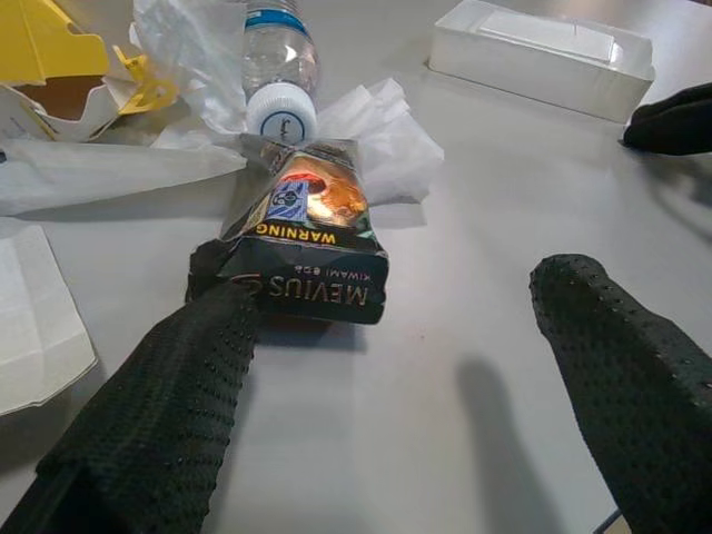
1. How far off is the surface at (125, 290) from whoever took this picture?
15 centimeters
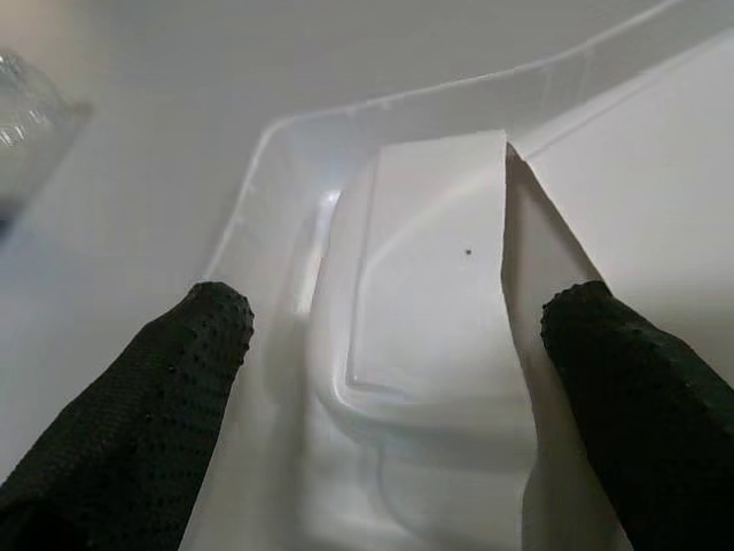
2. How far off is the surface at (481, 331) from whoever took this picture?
8 centimeters
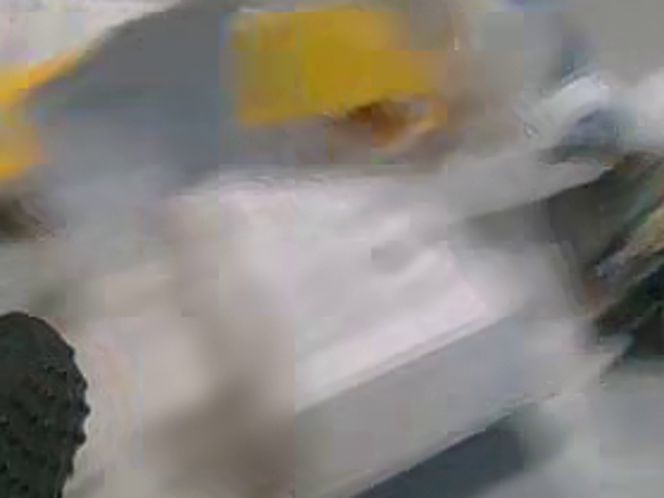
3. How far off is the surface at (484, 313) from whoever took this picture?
20 centimeters
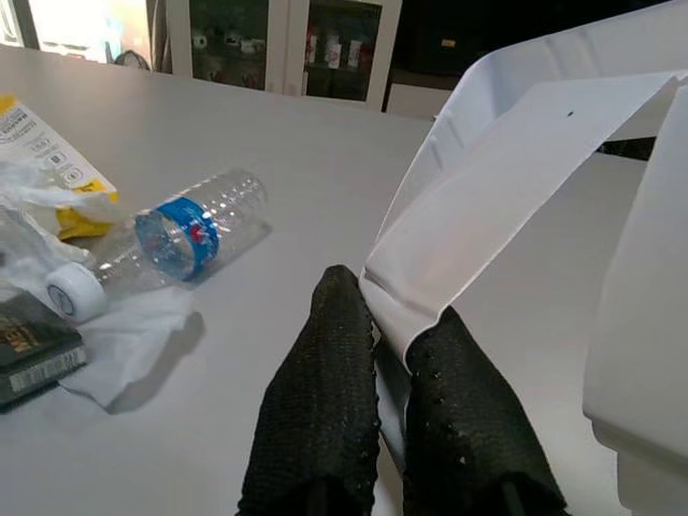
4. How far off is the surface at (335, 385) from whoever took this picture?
6 centimeters
